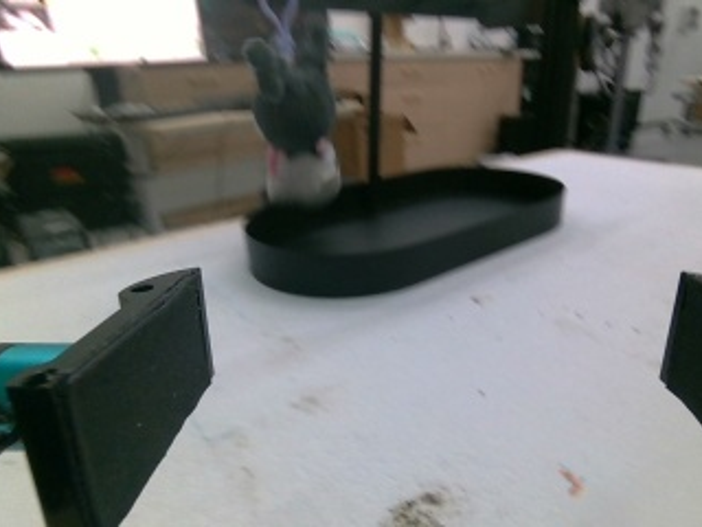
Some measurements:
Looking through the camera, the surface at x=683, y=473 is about 158 millimeters away.
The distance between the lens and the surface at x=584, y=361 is 223 millimeters.
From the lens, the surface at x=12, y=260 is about 1344 millimeters away.
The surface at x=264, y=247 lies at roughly 307 millimeters from the camera.
